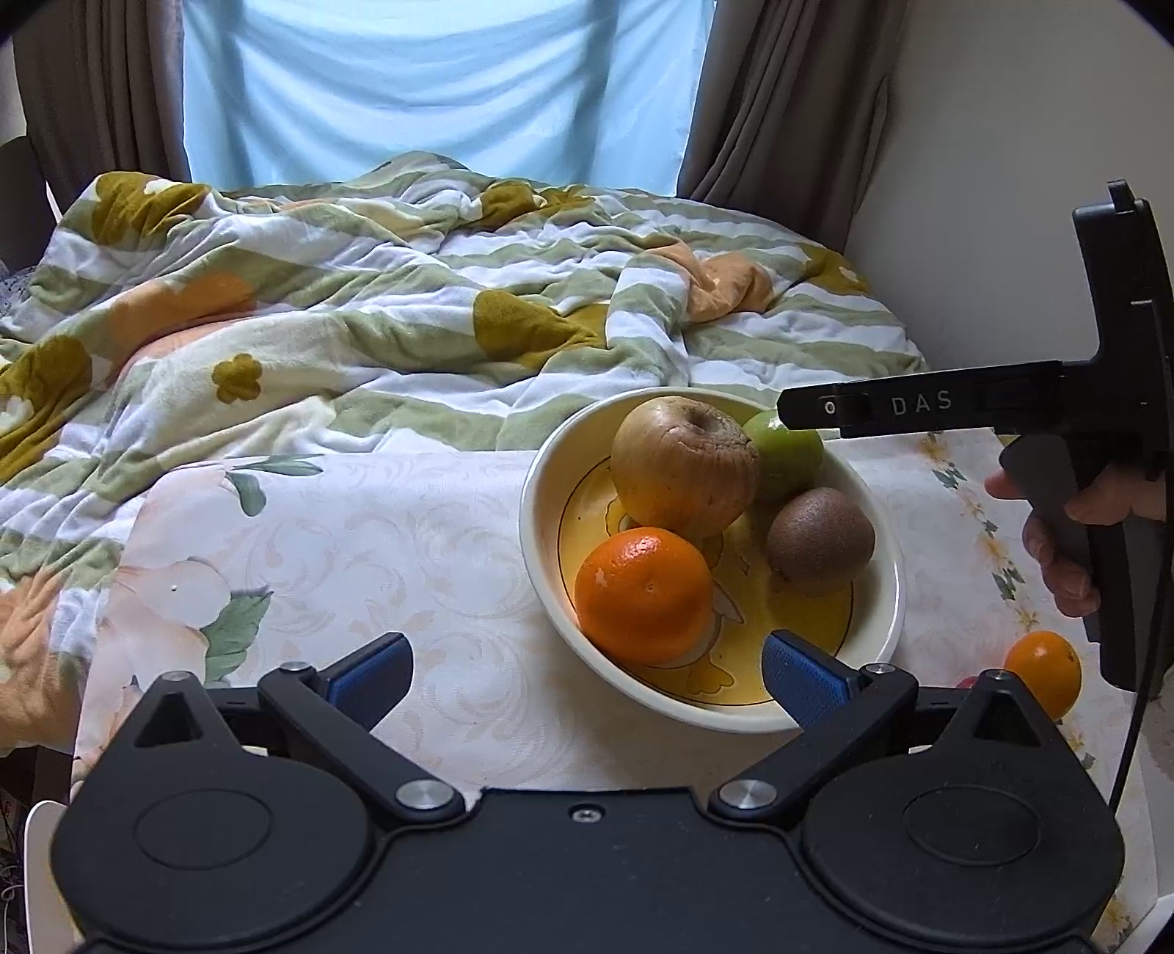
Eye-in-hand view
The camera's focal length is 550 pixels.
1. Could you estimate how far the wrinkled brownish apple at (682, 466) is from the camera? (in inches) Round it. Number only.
9
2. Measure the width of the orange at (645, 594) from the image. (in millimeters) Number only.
57
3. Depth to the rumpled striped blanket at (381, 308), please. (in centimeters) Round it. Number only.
62
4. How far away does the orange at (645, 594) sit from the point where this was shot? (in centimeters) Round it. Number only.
21
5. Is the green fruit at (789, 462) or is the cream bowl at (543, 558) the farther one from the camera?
green fruit
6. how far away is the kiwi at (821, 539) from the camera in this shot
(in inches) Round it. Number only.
10
